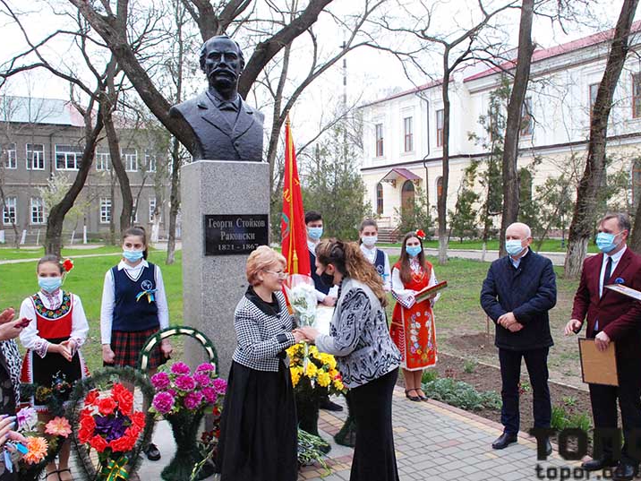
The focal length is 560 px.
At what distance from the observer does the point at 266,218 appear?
5.15 metres

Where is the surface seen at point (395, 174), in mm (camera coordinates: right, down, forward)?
(5802, -5135, 43146)

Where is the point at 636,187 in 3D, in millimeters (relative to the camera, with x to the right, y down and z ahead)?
(8707, -1453, 15139)

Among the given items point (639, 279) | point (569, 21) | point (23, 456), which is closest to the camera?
point (23, 456)

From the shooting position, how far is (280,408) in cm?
379

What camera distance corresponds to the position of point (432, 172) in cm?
4124

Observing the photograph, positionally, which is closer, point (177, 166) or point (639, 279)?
point (639, 279)

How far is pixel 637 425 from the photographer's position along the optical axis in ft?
14.3

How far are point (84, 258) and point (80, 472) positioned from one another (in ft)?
84.7

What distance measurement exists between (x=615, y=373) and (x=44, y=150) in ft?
177

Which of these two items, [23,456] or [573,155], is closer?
[23,456]

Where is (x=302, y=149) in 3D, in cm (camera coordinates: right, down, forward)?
(-71, -354, 2165)

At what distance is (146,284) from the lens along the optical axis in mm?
4770

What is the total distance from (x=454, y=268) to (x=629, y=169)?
21.8 ft

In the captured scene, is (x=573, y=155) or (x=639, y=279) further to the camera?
(x=573, y=155)

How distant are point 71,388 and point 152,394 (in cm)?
74

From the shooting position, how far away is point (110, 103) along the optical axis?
1734 centimetres

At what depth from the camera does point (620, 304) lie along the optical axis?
4.33 m

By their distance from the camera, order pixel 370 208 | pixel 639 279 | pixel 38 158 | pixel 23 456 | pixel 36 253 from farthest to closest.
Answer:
pixel 38 158, pixel 36 253, pixel 370 208, pixel 639 279, pixel 23 456

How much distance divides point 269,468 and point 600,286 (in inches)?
118

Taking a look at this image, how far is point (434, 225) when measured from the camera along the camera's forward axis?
35.0 metres

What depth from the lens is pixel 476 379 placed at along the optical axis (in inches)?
287

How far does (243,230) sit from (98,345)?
5.91m
